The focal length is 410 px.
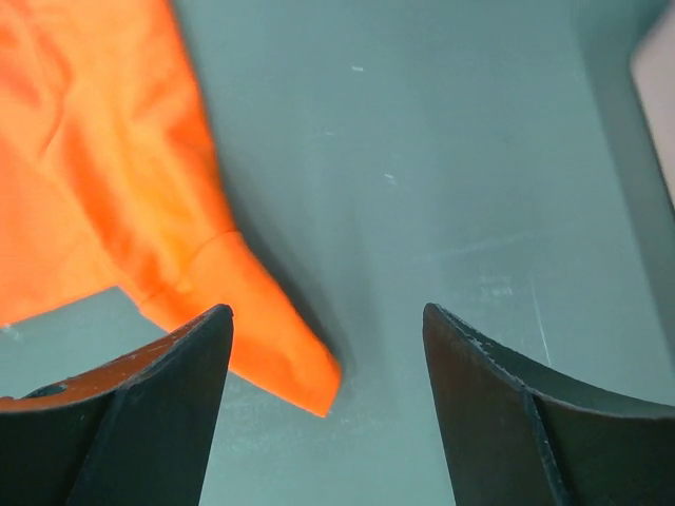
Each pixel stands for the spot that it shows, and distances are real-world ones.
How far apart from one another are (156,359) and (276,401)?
0.213m

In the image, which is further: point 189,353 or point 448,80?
point 448,80

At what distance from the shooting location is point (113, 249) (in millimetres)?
289

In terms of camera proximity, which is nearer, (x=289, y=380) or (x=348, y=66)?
(x=289, y=380)

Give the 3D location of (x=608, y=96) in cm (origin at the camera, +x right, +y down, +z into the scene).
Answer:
(18.1, -10.7, 27.3)

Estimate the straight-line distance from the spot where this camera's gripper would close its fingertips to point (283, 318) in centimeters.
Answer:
11.7

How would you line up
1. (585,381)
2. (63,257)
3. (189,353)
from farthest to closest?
(63,257)
(585,381)
(189,353)

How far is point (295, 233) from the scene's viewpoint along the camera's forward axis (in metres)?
0.298

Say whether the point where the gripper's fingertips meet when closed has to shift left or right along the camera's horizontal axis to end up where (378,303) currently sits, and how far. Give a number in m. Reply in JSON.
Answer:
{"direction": "right", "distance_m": 0.032}

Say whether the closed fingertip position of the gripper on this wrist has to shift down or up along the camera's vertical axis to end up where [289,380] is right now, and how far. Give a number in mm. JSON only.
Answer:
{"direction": "down", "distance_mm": 58}

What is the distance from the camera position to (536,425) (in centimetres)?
6.7

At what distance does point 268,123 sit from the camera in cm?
30.8

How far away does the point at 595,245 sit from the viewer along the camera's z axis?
26.7 cm

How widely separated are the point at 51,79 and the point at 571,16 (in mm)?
395

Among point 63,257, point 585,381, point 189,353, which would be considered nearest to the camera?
point 189,353

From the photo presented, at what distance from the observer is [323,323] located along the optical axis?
0.949ft

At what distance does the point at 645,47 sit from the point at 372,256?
0.215 metres

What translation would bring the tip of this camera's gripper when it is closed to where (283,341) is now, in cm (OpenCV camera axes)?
(-3.1, 3.3, 11.3)

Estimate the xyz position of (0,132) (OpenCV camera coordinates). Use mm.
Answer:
(-270, -99, 327)

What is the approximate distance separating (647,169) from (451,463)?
10.01 inches

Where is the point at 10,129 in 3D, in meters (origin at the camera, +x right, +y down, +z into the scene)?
(-0.261, -0.102, 0.325)

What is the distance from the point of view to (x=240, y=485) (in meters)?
0.288

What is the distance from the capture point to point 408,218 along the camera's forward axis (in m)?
0.286

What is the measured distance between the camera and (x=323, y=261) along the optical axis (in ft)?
0.961

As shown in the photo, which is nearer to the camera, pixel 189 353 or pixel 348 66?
pixel 189 353

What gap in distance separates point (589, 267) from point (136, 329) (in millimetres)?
322

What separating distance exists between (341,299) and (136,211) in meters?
0.161
